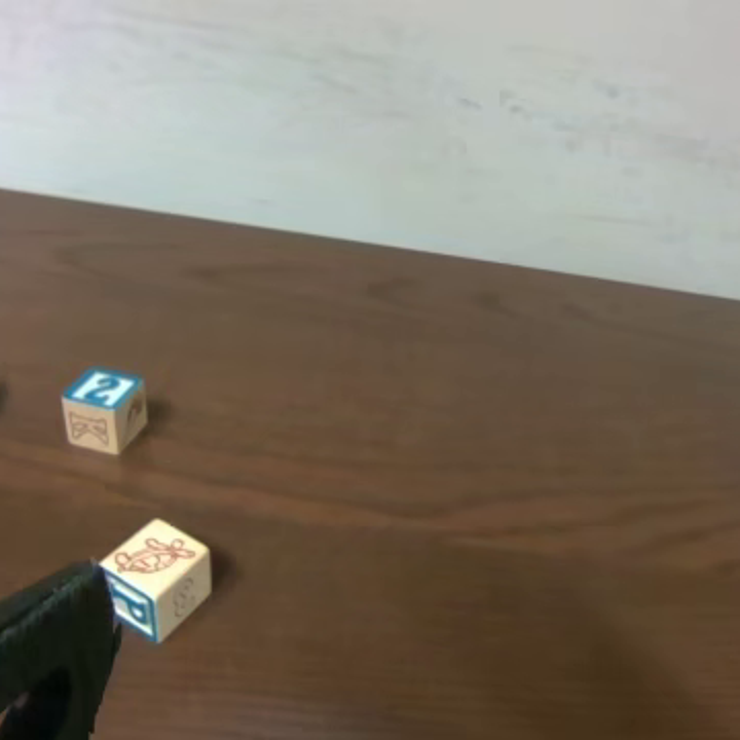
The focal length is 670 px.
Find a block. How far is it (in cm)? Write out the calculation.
Location: (157, 566)
Edge pixels: (124, 545), (191, 611)
Span in the image = sqrt((191 - 124)^2 + (611 - 545)^2) = 94 px
Actual span ≈ 3.8 cm
Depth = focal length * actual span / span in the image = 670 * 3.8 / 94 = 27.1 cm
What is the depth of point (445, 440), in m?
0.394
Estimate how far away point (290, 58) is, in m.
0.559
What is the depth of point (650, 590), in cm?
32.4
